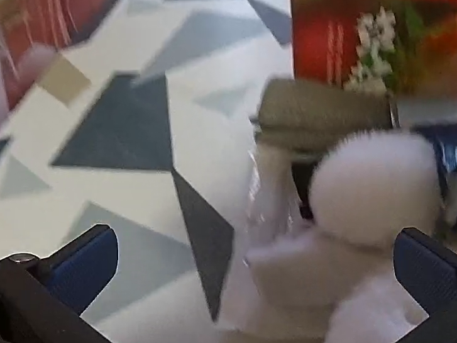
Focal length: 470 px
Input: Which way must the camera pan, left or right, for the pompom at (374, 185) to leave the frame without ever passing the middle?
Output: Left.
Input: After turning this image 90 degrees to the left, is the pompom in the top or bottom half?
Output: Top.
